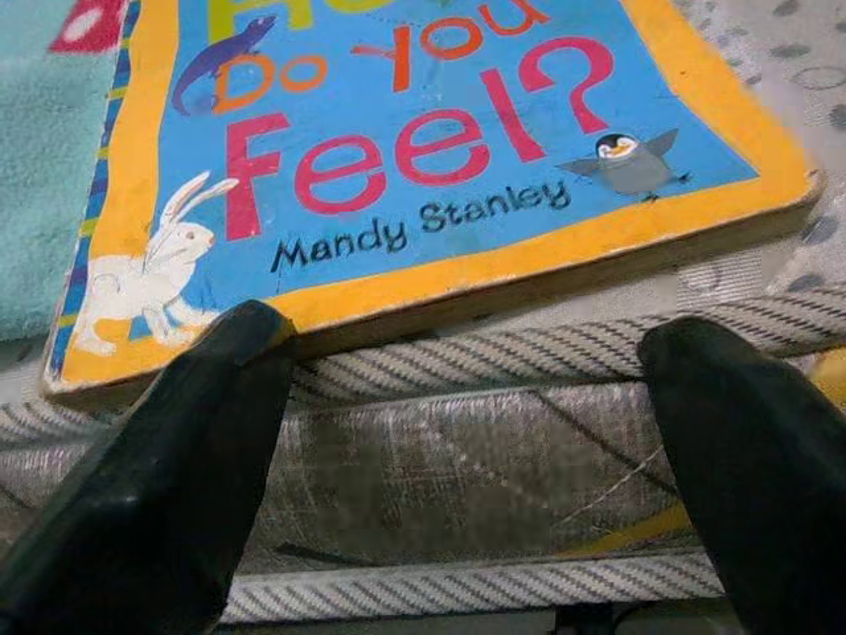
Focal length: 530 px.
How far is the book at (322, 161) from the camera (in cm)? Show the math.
Real size ≈ 15.9 cm
Endpoints: (90, 198), (750, 95)
Size in the image = √((750 − 90)² + (198 − 95)²) = 668 px
Distance from the camera = focal length × real size ÷ size in the image = 530 × 15.9 ÷ 668 = 12.6 cm
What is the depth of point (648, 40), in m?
0.13
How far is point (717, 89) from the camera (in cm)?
11.8
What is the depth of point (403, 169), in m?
0.12
